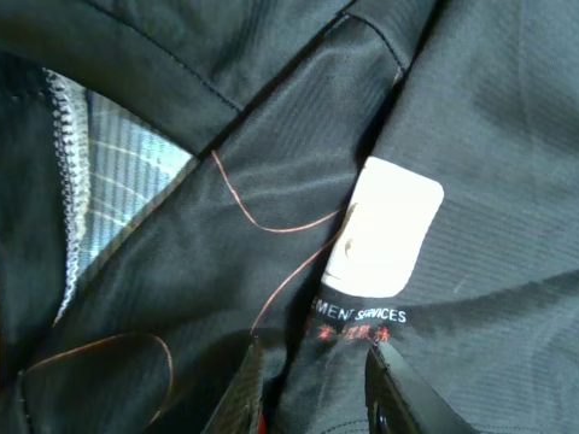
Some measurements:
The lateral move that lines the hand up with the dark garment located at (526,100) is 7.5 cm right.
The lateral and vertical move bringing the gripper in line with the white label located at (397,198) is 2.8 cm right and 2.0 cm up.
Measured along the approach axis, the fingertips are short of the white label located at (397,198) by 5.1 cm.
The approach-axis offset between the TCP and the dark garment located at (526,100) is 7.2 cm.
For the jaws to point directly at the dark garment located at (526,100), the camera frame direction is up.
